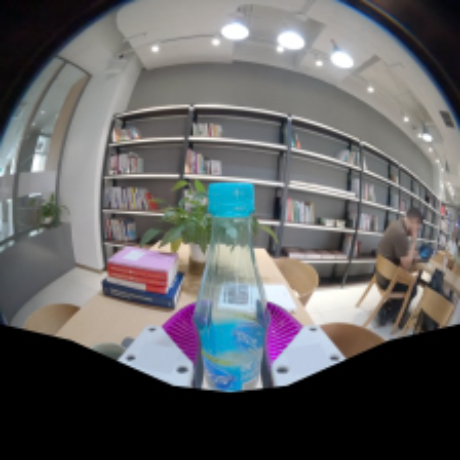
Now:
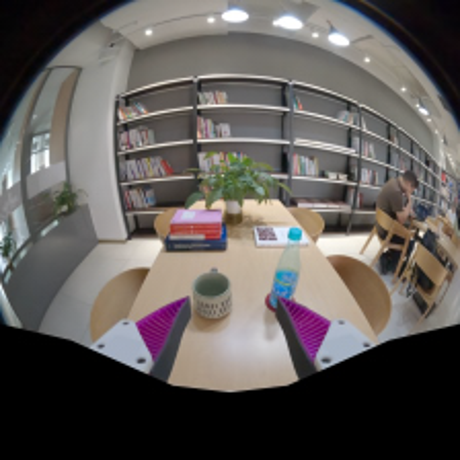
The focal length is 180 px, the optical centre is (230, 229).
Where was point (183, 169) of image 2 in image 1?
[167, 206]
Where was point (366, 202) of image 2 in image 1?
[364, 250]
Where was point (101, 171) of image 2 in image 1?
[86, 192]
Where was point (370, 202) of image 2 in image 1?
[368, 250]
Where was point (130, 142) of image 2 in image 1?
[118, 168]
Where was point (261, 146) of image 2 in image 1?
[253, 189]
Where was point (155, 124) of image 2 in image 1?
[146, 152]
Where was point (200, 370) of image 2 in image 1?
out of view
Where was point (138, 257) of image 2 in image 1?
hidden
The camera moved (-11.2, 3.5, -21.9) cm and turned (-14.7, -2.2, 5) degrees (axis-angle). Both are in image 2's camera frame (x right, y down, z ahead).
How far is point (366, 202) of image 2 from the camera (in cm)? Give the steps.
In image 1: (364, 250)
Lens distortion: too large to triangulate
Depth by eye ≈ 246.8 cm
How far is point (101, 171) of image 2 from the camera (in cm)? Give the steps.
In image 1: (86, 192)
Lens distortion: too large to triangulate
Depth by eye ≈ 182.2 cm
